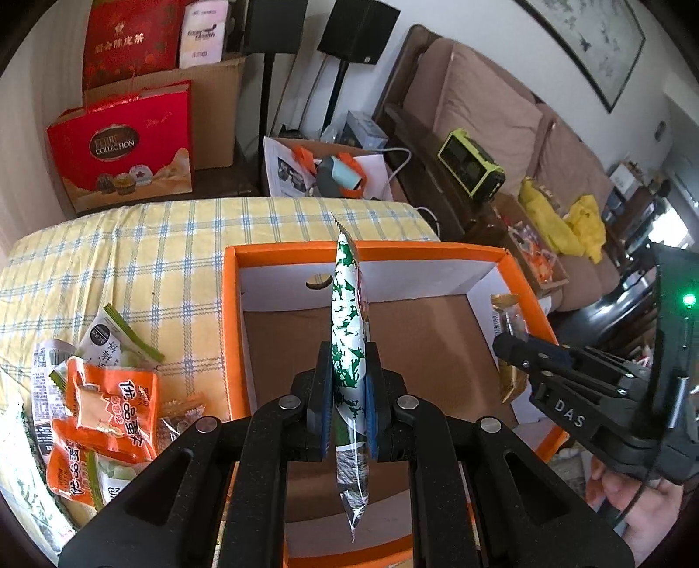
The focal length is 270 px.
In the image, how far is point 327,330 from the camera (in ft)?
0.699

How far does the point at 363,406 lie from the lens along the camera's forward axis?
91mm

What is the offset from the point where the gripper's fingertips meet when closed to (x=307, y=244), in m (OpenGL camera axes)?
(-0.024, 0.058, -0.032)

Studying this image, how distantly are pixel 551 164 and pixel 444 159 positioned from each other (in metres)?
0.906

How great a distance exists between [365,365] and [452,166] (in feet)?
1.773

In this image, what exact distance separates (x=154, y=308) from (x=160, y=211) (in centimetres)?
11.8

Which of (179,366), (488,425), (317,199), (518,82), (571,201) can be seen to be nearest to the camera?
(488,425)

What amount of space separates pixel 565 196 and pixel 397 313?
1408 mm

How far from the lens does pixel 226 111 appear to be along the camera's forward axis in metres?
0.456

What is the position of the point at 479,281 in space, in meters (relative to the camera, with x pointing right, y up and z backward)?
(0.142, 0.000, -0.264)

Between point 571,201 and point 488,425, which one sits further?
point 571,201

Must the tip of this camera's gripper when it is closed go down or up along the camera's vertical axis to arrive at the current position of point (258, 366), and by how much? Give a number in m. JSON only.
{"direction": "down", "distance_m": 0.026}

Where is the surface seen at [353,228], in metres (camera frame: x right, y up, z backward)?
(0.007, 0.059, -0.297)

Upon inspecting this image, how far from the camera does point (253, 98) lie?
27.35 inches

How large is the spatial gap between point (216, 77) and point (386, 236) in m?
0.478

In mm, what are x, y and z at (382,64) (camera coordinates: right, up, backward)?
(130, 801, -748)

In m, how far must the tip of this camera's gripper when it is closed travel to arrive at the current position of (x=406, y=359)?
0.107

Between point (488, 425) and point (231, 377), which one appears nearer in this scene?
point (488, 425)

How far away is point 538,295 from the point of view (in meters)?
0.564

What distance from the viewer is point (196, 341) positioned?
0.179 metres

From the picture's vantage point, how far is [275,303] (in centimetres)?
19.4

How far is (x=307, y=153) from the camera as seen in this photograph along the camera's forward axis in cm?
57.9

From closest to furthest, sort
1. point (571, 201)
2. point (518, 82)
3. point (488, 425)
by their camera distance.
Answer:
point (488, 425) < point (518, 82) < point (571, 201)

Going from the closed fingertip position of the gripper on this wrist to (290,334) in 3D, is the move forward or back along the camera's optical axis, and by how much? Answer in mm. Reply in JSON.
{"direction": "forward", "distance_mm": 71}

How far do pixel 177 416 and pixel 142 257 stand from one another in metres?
0.153

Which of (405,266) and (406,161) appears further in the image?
(406,161)

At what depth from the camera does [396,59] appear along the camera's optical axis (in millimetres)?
733
